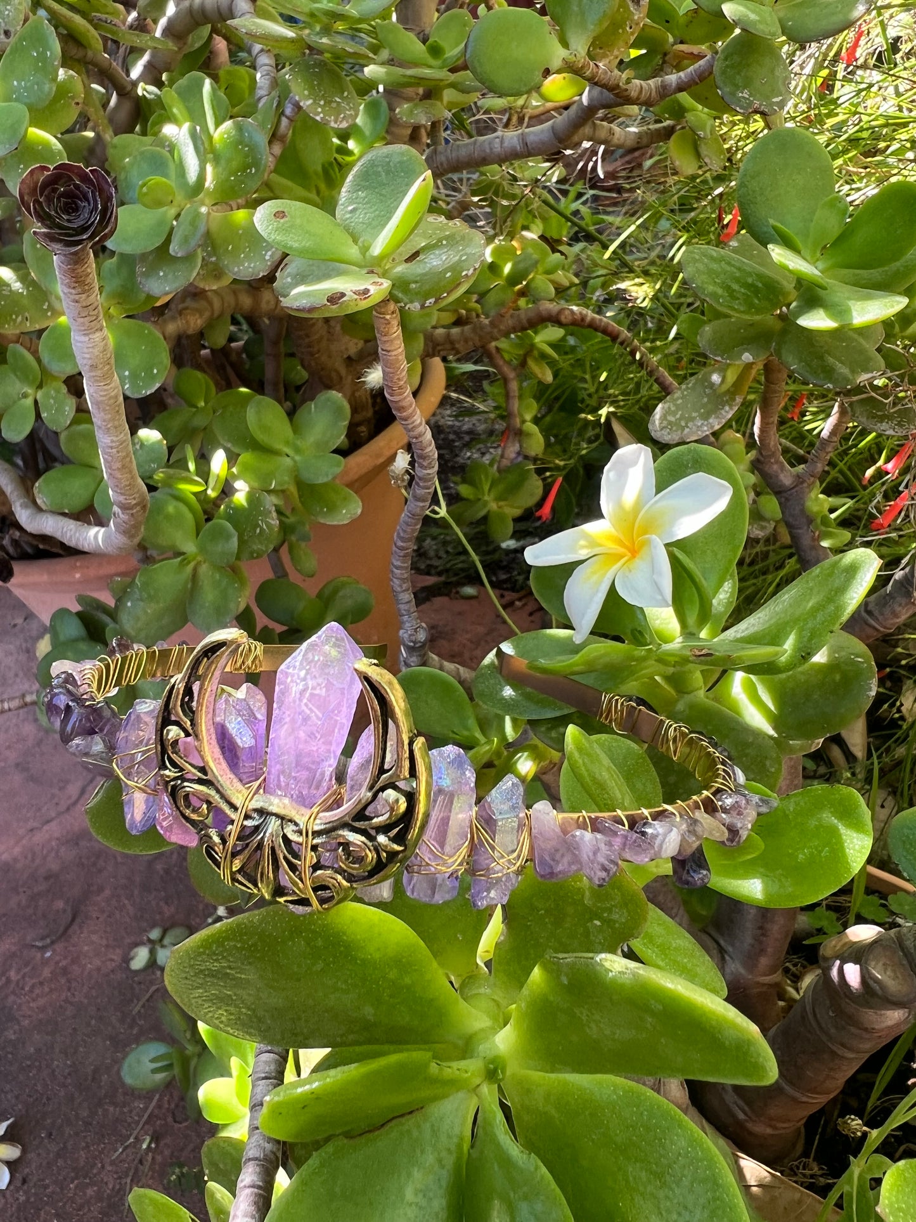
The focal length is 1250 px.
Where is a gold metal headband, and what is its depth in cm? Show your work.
Position in the image: (388, 791)
Opposite edges: (120, 771), (731, 791)
Span in pixels = sqrt((731 - 120)**2 + (791 - 771)**2) = 611 px
Actual span ~ 16.7 cm
Distance = focal length * actual span / span in pixels = 1250 * 16.7 / 611 = 34.2 cm
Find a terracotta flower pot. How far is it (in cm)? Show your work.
Position in the image: (325, 540)
Opposite edges: (32, 610), (402, 503)
Span in pixels = sqrt((402 - 32)**2 + (610 - 503)**2) = 385 px
Actual span ~ 21.7 cm
Distance = focal length * actual span / span in pixels = 1250 * 21.7 / 385 = 70.5 cm
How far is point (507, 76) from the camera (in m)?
0.43
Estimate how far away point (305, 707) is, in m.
0.34
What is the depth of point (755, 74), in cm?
43.5
